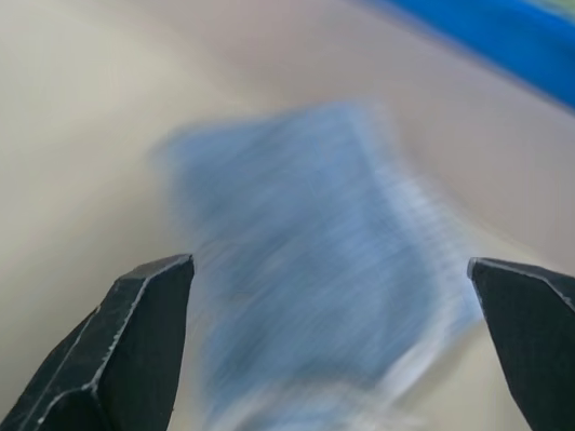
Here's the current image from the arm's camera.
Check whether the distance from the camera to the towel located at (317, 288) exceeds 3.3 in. yes
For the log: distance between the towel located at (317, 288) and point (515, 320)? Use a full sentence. The actual distance between the towel located at (317, 288) and point (515, 320) is close to 4.7 in.
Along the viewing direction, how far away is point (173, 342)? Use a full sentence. Point (173, 342) is at a depth of 3.4 in.
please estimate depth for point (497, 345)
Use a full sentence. As far as I can tell, point (497, 345) is 3.6 in from the camera.
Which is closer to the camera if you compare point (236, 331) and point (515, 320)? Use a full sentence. Between point (236, 331) and point (515, 320), the one more in the foreground is point (515, 320).
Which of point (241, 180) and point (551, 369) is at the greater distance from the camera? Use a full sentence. Looking at point (241, 180) and point (551, 369), the one further back is point (241, 180).
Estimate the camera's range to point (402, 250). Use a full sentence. Relative to the camera, point (402, 250) sits at a depth of 8.5 in.
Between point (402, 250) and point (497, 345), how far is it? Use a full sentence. Going straight from point (497, 345) to point (402, 250) covers 4.9 in.
